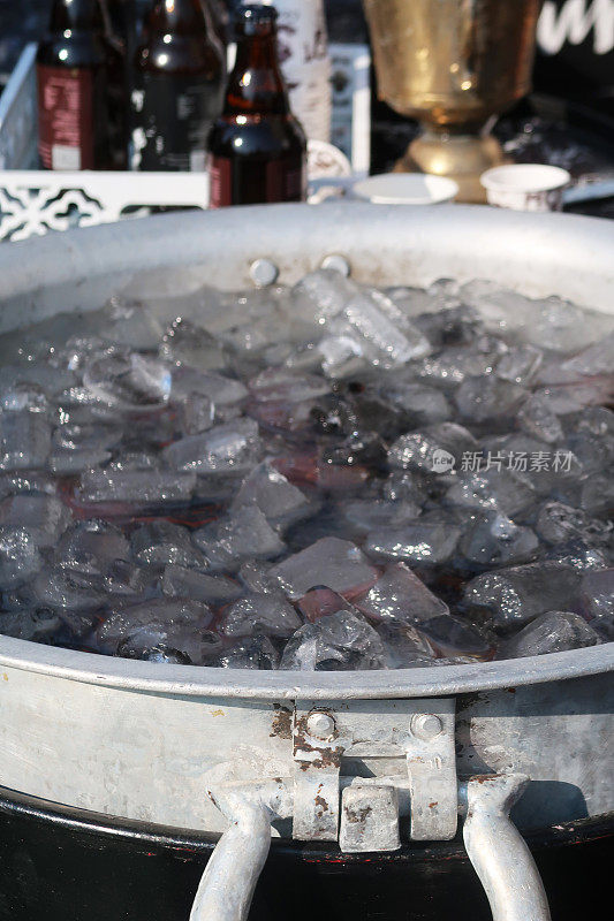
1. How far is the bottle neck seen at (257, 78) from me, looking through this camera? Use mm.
That's 1168mm.
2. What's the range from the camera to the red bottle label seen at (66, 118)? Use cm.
Its depth is about 126.7cm.
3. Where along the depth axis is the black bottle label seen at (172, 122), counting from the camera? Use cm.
Estimated at 128.1cm.
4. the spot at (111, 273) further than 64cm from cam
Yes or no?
yes
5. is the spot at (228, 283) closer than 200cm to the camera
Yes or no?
yes
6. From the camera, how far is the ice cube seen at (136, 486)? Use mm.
Estimated at 893mm.
